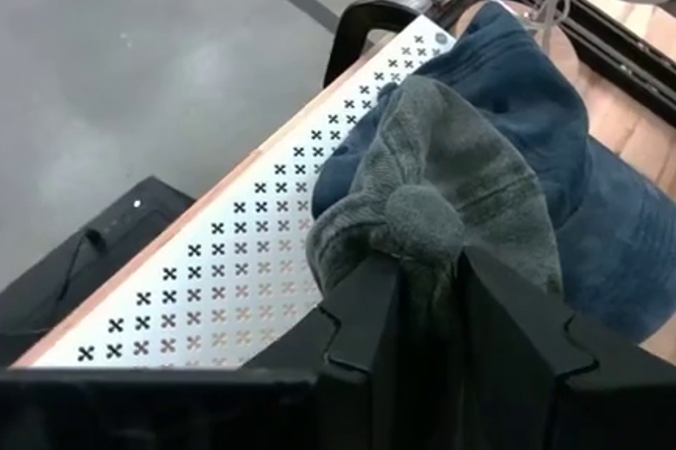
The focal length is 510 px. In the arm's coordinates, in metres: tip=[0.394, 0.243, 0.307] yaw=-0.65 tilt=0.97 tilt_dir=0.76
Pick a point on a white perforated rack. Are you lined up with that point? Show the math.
White perforated rack: pixel (218, 293)
Going straight down, the gripper lands at: (430, 278)
Gap right in the picture ≈ -0.058 m
Gap up in the picture ≈ 0.049 m, ignoring height (the point only appears below the landing spot because of the viewpoint)
Picture right, in the arm's axes = (cos(yaw), sin(yaw)) = (cos(-0.65), sin(-0.65)) = (0.796, -0.605)
Picture up, in the arm's axes = (-sin(yaw), cos(yaw)) = (0.605, 0.796)
Move = gap right × picture right + gap up × picture up = -0.058 × (0.796, -0.605) + 0.049 × (0.605, 0.796) = (-0.017, 0.074) m
Goal = tip + move = (0.394, 0.243) + (-0.017, 0.074) = (0.377, 0.317) m
Length of the move = √((-0.017)² + 0.074²) = 0.076 m
Lined up (within 0.02 m)? 0.076 ≥ 0.02, so no
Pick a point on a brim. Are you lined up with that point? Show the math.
Brim: pixel (626, 240)
Going straight down, the gripper lands at: (430, 278)
Gap right in the picture ≈ 0.152 m
Gap up in the picture ≈ 0.086 m
Picture right, in the arm's axes = (cos(yaw), sin(yaw)) = (cos(-0.65), sin(-0.65)) = (0.796, -0.605)
Picture up, in the arm's axes = (-sin(yaw), cos(yaw)) = (0.605, 0.796)
Move = gap right × picture right + gap up × picture up = 0.152 × (0.796, -0.605) + 0.086 × (0.605, 0.796) = (0.173, -0.024) m
Goal = tip + move = (0.394, 0.243) + (0.173, -0.024) = (0.567, 0.219) m
Length of the move = √(0.173² + (-0.024)²) = 0.175 m
Lined up (within 0.02 m)? 0.175 ≥ 0.02, so no
